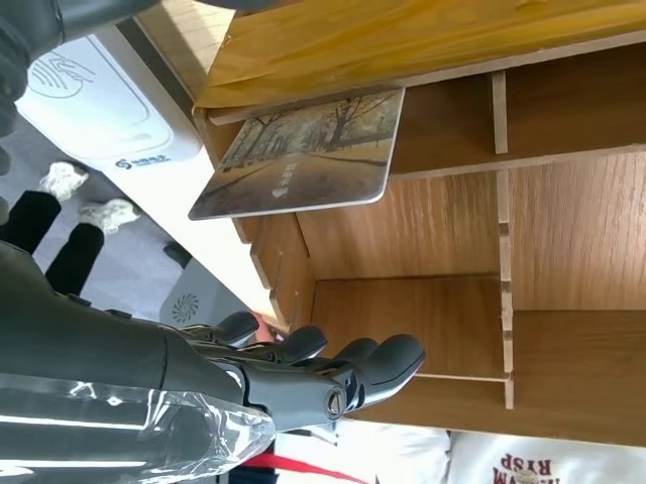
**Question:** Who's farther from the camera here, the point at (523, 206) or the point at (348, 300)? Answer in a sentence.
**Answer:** From the camera's viewpoint, the farther of the point at (523, 206) and the point at (348, 300) is the point at (348, 300).

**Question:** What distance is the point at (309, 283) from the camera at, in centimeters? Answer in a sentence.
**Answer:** The point at (309, 283) has a depth from the camera of 26.8 centimetres.

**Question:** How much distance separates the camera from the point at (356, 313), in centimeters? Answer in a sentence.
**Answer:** The range from the camera to the point at (356, 313) is 25.8 centimetres.

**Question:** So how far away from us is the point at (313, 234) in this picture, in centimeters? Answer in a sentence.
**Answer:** The range from the camera to the point at (313, 234) is 25.8 centimetres.

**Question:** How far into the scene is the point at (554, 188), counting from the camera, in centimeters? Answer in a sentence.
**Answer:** The estimated depth of the point at (554, 188) from the camera is 19.9 centimetres.

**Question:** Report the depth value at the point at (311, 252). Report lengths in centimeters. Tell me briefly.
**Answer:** The scene depth at the point at (311, 252) is 26.8 centimetres.

